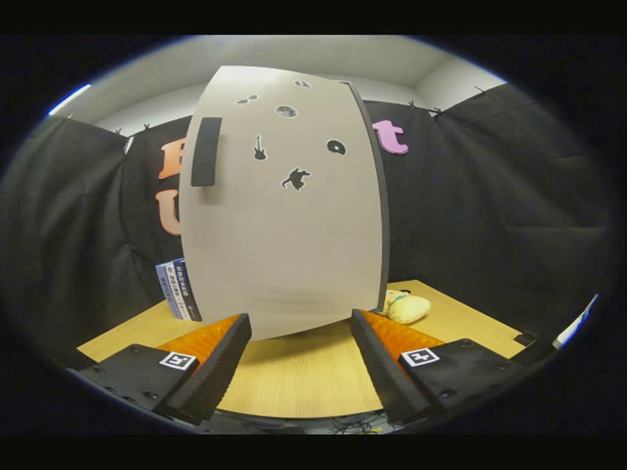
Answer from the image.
Report the depth value at the shut cabinet door at pixel 282,215.
A. 0.35 metres B. 0.21 metres
A.
Report the depth value at the spot at pixel 435,275.
A. 1.08 metres B. 0.69 metres
A.
Report the depth value at the spot at pixel 270,288.
A. 0.09 metres B. 0.14 metres C. 0.22 metres D. 0.35 metres
D.
Report the depth value at the spot at pixel 274,288.
A. 0.60 metres B. 1.04 metres C. 1.80 metres D. 0.35 metres
D.
Report the depth value at the spot at pixel 175,326.
A. 0.12 metres B. 0.26 metres C. 0.56 metres
C.
Report the depth value at the spot at pixel 482,259.
A. 0.52 metres B. 0.92 metres
B.
